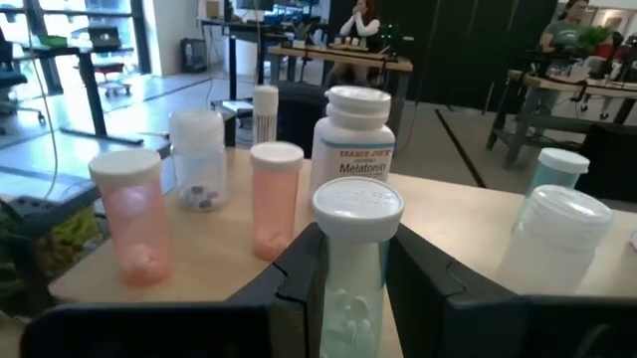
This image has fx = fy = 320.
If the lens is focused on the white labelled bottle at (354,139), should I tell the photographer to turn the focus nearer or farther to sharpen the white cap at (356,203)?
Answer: nearer
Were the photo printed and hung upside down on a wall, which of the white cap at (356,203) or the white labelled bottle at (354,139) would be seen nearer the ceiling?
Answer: the white cap
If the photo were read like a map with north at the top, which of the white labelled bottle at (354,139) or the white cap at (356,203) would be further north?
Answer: the white labelled bottle
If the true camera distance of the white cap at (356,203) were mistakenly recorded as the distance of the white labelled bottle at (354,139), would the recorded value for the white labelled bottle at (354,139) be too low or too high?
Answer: too low
